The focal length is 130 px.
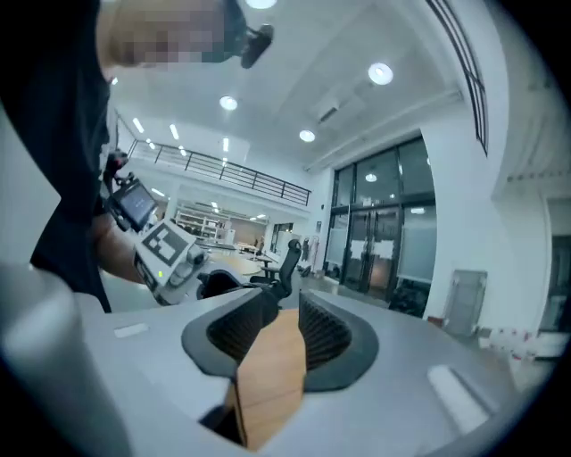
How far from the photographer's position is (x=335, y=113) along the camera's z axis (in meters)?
3.012

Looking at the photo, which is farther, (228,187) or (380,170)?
(228,187)

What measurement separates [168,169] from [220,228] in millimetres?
2772

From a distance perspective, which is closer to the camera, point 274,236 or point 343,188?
point 343,188

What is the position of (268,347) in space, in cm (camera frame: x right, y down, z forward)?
(-5.4, 47.9, 41.8)

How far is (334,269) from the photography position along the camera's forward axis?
4.173m

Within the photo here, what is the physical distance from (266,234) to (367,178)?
169.29 inches

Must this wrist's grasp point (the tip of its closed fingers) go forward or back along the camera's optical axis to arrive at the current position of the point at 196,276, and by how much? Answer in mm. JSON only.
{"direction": "forward", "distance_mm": 72}

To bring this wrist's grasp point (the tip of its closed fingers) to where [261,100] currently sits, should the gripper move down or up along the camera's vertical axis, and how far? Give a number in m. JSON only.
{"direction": "up", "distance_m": 3.520}

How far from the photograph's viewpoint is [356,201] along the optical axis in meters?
3.905

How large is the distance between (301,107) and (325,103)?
2.263 ft

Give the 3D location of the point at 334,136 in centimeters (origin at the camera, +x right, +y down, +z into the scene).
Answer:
(168.7, -292.1, 381.7)

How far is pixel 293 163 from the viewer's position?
17.120ft

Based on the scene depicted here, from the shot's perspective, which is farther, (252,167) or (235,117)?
(252,167)

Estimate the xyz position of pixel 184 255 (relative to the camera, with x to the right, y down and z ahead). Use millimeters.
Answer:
(-138, 43, 163)

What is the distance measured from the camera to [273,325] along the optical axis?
58.1cm

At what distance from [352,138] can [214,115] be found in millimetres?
4311

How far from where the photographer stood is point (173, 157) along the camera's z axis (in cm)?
360.7

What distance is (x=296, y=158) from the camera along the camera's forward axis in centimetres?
513.2

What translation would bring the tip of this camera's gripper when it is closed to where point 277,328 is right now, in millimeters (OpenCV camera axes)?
(-17, 449, 457)

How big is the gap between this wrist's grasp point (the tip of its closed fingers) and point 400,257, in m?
3.648

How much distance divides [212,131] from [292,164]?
3.214 m

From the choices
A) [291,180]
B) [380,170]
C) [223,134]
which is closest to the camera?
[380,170]

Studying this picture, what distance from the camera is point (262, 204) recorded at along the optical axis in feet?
15.587

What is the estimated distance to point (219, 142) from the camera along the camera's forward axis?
4.119m

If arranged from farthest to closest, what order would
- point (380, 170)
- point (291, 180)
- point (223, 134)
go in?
1. point (291, 180)
2. point (223, 134)
3. point (380, 170)

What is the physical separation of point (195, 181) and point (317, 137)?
171.13 inches
